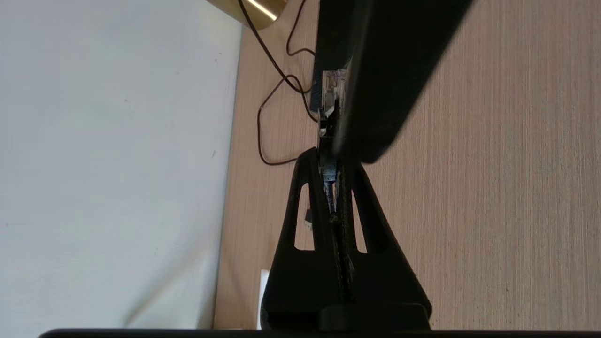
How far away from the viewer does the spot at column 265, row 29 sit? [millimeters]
Around 553 mm
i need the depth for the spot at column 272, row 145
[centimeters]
Around 55.7 cm
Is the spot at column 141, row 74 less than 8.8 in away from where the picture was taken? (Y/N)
N
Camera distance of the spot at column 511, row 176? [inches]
Around 12.6 in
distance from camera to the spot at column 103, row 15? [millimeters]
Around 403 mm
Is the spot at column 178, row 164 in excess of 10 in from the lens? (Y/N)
Y
